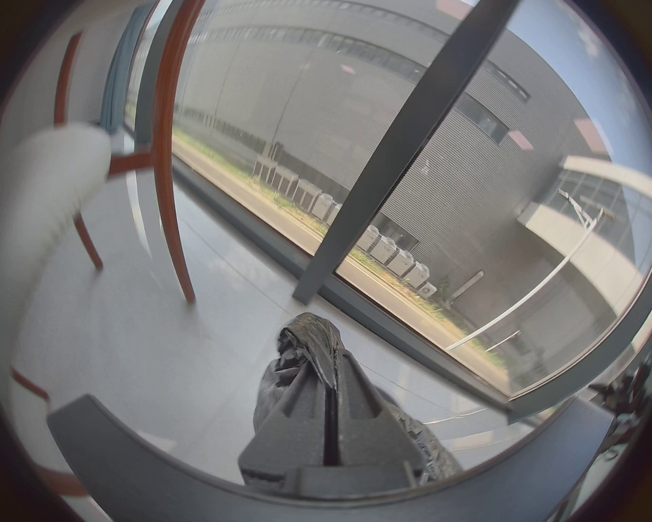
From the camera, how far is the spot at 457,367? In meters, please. 0.603 metres
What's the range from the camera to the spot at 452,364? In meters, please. 0.608 metres
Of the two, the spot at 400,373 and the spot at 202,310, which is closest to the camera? the spot at 202,310
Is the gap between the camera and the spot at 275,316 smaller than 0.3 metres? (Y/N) N
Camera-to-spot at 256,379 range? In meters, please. 0.367 metres
